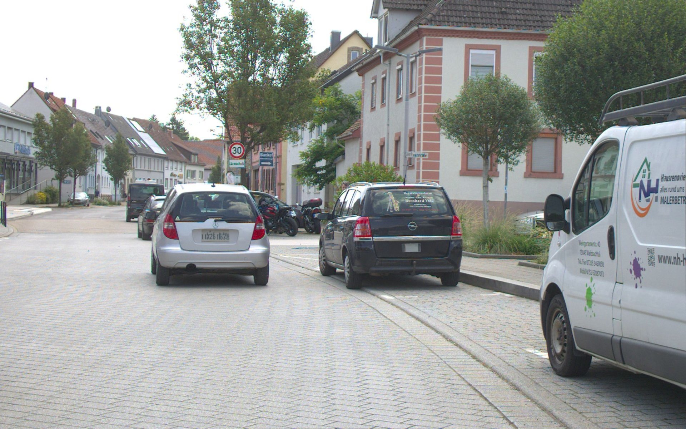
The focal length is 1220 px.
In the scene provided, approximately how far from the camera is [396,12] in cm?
4997

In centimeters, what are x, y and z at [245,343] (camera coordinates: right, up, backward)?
(-94, -130, -1208)

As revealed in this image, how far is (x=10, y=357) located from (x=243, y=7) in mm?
35372

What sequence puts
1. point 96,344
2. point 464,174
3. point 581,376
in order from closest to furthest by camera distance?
point 581,376, point 96,344, point 464,174

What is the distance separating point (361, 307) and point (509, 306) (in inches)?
74.7

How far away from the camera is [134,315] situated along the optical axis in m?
14.6

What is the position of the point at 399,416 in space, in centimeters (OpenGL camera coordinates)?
(40, -139, -831)

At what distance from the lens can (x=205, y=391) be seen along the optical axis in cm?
919

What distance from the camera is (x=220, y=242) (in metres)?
18.2

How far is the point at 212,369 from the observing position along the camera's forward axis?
10457 millimetres

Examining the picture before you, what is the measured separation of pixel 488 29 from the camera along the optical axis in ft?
138

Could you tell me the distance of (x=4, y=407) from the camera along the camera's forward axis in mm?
8507

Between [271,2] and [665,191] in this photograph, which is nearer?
[665,191]

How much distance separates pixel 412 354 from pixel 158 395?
116 inches

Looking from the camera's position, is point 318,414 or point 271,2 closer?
point 318,414

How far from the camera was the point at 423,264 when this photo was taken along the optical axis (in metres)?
17.9

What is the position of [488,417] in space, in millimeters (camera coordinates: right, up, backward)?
(1000, -1393, -8303)

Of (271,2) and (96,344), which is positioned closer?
(96,344)

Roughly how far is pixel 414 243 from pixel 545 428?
1003 centimetres

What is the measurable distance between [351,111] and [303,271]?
4033cm

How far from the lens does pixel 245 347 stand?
11.8 metres

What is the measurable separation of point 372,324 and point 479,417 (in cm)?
560

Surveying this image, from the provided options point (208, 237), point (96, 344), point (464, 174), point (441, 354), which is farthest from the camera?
point (464, 174)
